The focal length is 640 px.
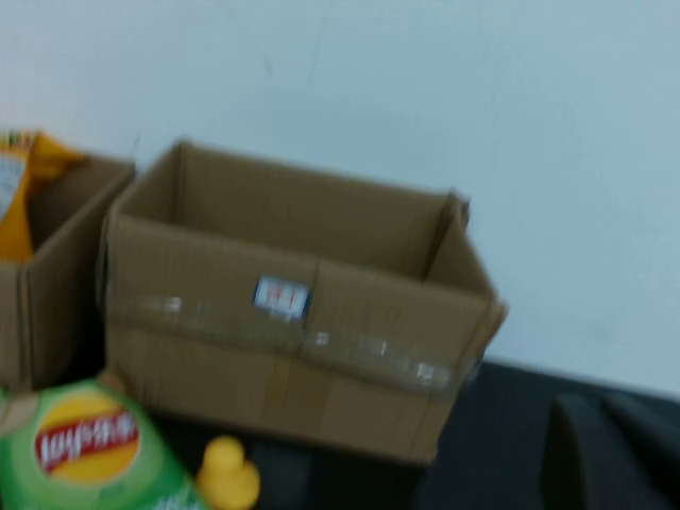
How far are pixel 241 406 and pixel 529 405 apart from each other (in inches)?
11.89

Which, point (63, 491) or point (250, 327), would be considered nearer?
point (63, 491)

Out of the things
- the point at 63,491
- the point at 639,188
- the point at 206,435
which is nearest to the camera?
the point at 63,491

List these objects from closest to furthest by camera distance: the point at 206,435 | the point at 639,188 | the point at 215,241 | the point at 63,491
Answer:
the point at 63,491 → the point at 215,241 → the point at 206,435 → the point at 639,188

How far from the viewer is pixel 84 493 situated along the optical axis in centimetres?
39.5

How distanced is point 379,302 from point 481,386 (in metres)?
0.26

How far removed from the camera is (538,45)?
54.6cm

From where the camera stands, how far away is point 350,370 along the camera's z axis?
1.613ft

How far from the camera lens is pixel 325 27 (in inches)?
21.87

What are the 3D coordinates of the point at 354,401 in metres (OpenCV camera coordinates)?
(0.013, 0.105, 0.515)

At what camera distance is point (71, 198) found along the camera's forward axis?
24.99 inches

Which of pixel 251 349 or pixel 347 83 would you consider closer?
pixel 251 349

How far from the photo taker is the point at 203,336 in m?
0.49

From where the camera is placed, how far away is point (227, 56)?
57.6 centimetres

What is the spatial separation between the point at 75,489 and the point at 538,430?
42.3cm

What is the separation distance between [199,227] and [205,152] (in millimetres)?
80

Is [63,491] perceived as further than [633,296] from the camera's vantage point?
No

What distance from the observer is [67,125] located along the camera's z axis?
2.053ft

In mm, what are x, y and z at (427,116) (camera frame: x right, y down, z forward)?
(81, -139, 585)

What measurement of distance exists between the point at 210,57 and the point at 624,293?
1.522ft

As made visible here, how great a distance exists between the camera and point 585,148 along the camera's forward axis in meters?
0.59

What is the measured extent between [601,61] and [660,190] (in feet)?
0.45

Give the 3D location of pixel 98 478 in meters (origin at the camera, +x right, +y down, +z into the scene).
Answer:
(-0.148, 0.130, 0.403)
